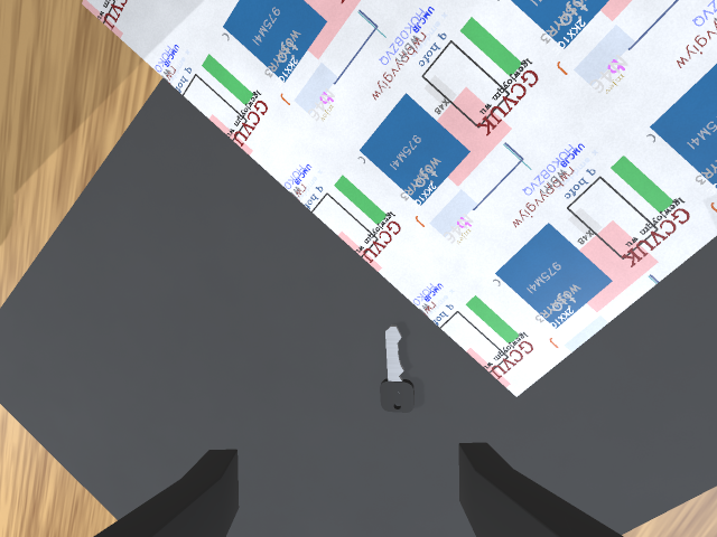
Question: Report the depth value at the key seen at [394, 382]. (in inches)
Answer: Its depth is about 9.4 in.

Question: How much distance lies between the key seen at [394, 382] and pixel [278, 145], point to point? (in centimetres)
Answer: 13.6 cm or so.

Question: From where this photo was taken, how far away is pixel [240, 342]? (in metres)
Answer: The camera is 0.258 m from pixel [240, 342].

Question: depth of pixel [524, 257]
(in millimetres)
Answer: Estimated at 213 mm.

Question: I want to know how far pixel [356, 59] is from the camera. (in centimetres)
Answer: 20.7 cm or so.

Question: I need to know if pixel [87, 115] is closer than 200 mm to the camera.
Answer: nope

